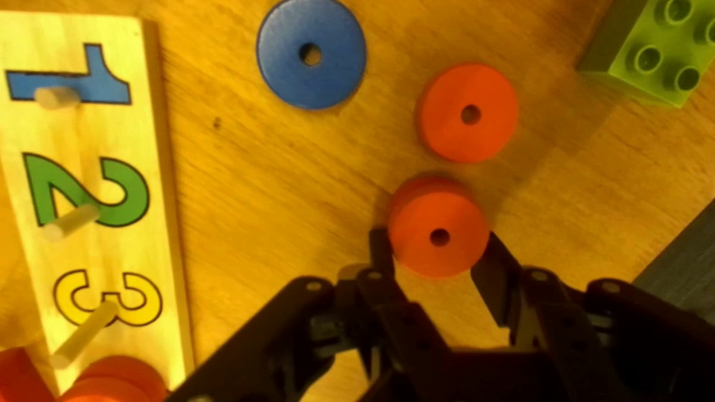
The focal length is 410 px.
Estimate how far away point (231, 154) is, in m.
0.158
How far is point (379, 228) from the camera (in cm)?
17.0
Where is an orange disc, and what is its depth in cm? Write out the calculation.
Pixel: (467, 105)
Edge pixels: (432, 149), (504, 77)
Size in the image = sqrt((504 - 432)**2 + (149 - 77)**2) = 102 px
Actual size ~ 3.5 cm
Depth = focal length * actual size / size in the image = 410 * 3.5 / 102 = 14.1 cm
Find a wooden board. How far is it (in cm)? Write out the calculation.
Pixel: (85, 154)
Edge pixels: (12, 208), (173, 190)
Size in the image = sqrt((173 - 12)**2 + (208 - 190)**2) = 162 px
Actual size ~ 5.7 cm
Depth = focal length * actual size / size in the image = 410 * 5.7 / 162 = 14.4 cm
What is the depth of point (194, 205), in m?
0.163
